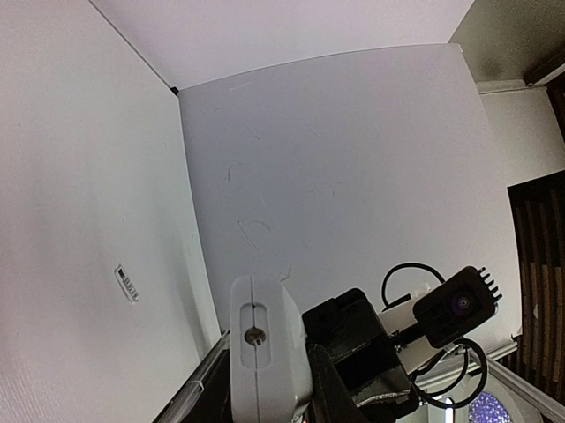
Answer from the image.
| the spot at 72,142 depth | 33.7 cm |
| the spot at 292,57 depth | 83.2 cm |
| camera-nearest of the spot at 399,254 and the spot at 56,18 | The spot at 56,18 |
